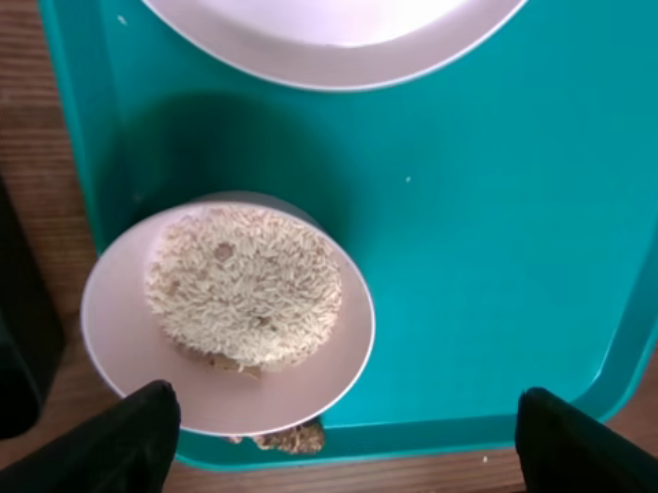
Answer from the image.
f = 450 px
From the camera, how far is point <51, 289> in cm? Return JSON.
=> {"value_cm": 22.7}
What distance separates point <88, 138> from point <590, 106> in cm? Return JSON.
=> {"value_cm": 22.3}
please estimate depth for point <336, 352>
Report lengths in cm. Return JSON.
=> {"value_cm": 21.9}
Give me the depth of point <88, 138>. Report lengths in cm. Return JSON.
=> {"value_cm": 18.4}
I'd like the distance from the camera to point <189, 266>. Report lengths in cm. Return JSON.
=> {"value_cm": 21.3}
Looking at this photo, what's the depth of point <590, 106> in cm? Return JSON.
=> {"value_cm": 20.4}
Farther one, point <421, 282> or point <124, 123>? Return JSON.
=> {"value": "point <421, 282>"}
